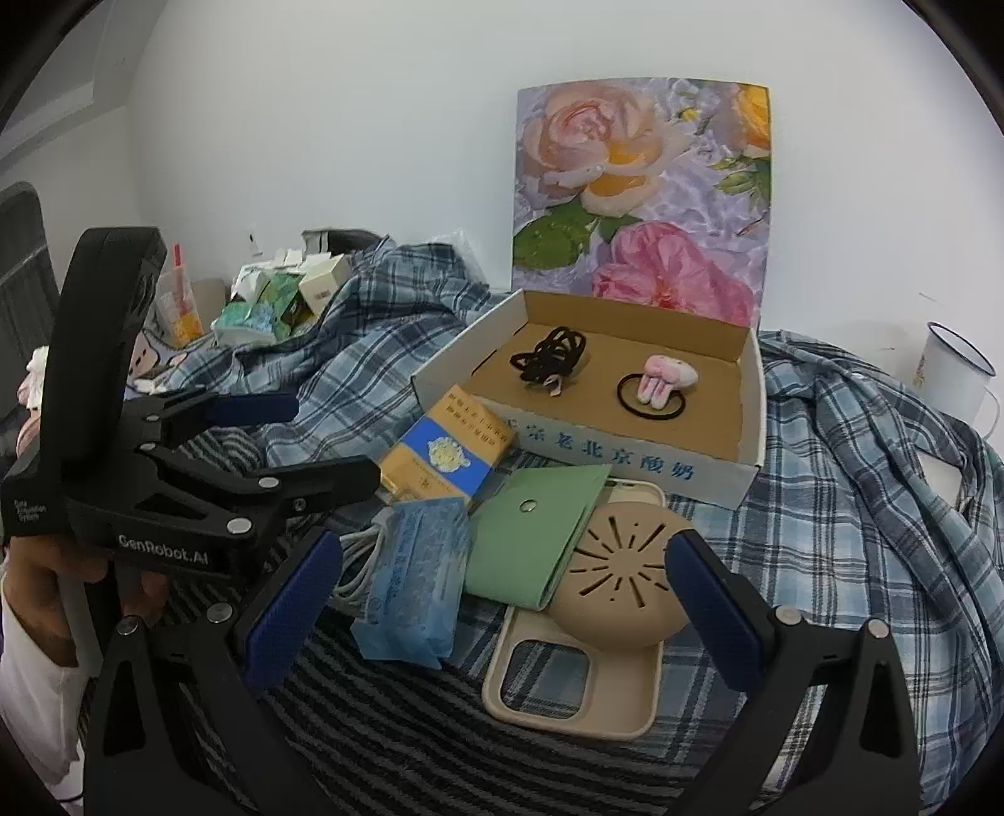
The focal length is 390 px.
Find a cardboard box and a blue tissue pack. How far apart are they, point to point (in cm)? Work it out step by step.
Cardboard box: at (455, 445), depth: about 22.4 cm
Blue tissue pack: at (413, 602), depth: about 13.6 cm
Difference across the image: about 5.6 cm
Depth difference = 22.4 - 13.6 = 8.8 cm
Straight-line distance = sqrt(difference across the image^2 + depth difference^2) = sqrt(5.6^2 + 8.8^2) = 10.4 cm
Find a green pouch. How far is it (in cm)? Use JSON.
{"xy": [528, 528], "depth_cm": 18.2}
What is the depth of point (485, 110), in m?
0.392
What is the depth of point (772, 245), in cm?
32.0
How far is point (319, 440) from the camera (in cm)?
29.2
